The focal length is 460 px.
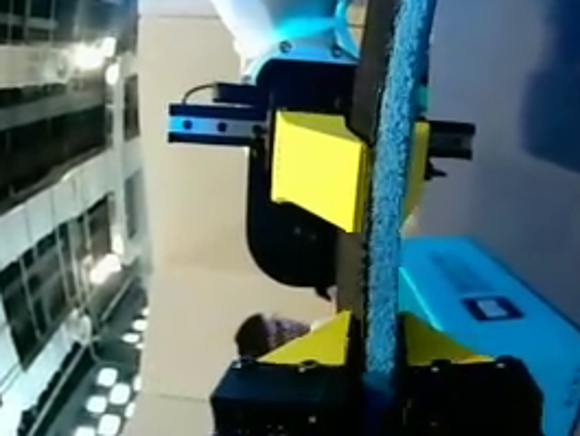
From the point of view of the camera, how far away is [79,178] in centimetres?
623.1

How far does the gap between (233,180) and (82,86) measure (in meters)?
4.622

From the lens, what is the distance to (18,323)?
5.036m

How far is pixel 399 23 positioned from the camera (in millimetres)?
70

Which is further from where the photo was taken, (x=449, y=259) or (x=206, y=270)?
(x=206, y=270)

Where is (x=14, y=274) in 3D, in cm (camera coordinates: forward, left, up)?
(500.6, 344.4, -83.7)

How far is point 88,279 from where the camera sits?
21.644ft

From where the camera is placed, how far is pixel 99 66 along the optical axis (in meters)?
6.232

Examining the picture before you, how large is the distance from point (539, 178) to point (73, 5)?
655.4 cm

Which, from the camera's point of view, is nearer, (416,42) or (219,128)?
(416,42)

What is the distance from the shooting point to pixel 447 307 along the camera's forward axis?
1.506 feet

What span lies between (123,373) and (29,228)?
2374 millimetres

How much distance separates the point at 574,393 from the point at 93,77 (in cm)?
697.9

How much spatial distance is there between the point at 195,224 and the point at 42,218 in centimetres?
389.8

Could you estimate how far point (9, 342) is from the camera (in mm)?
4810

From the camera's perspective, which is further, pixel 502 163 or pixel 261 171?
pixel 502 163

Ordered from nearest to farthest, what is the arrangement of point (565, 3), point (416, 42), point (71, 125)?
point (416, 42)
point (565, 3)
point (71, 125)

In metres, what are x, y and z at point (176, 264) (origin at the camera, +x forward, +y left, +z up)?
(2.889, 0.727, -0.305)

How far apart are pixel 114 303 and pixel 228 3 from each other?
747.8cm

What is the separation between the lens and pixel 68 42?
553.9cm

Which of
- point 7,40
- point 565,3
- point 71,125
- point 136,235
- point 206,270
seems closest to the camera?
point 565,3

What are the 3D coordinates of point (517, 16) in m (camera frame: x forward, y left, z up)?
(0.510, -0.294, 0.260)

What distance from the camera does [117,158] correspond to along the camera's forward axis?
270.27 inches
